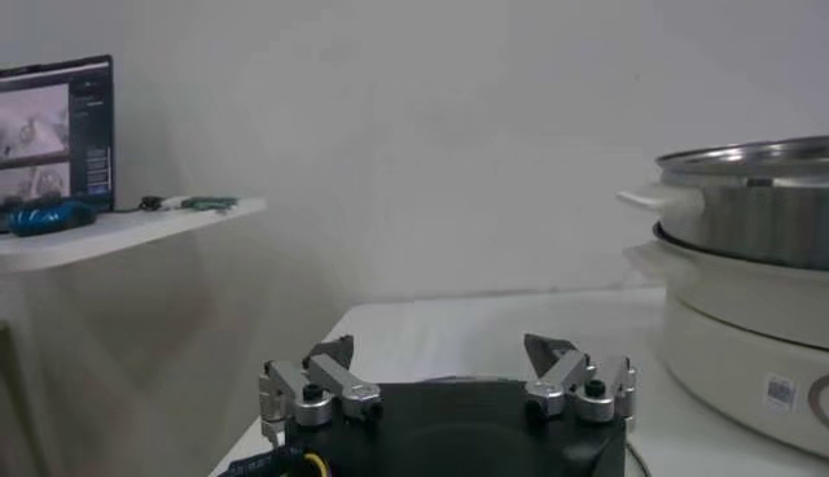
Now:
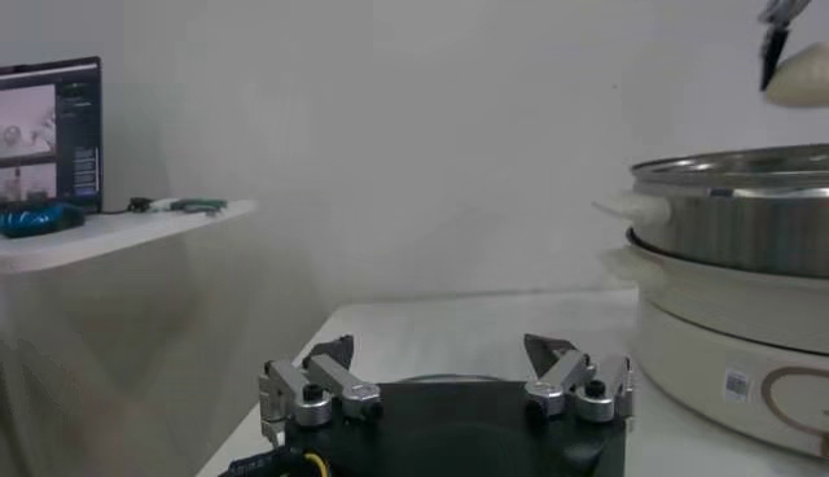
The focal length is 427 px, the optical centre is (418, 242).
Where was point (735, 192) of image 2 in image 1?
[774, 182]
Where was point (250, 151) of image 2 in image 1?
[261, 148]
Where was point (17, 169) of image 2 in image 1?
[32, 168]
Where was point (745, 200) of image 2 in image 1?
[786, 190]
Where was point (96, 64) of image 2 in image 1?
[108, 62]
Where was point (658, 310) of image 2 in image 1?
[689, 310]
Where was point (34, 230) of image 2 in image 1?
[44, 228]
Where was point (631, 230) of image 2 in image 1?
[659, 225]
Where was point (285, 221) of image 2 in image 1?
[297, 219]
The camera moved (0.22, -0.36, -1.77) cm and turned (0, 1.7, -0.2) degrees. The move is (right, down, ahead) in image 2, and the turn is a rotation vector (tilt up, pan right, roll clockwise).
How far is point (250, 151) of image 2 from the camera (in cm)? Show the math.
Same point in image 1: (261, 148)
Lens distortion: small
With the camera's turn undone = (261, 148) rotated by (0, -1.7, 0.2) degrees = (247, 146)
Parallax in y = 146 − 151 = -5 px, too small to triangulate
Estimated depth ≈ 75.4 cm
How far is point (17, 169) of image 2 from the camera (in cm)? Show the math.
Same point in image 1: (32, 168)
Lens distortion: small
With the camera's turn undone = (32, 168) rotated by (0, -1.7, 0.2) degrees = (9, 165)
Parallax in x = 9 − 17 = -8 px, too small to triangulate
Estimated depth ≈ 67.8 cm
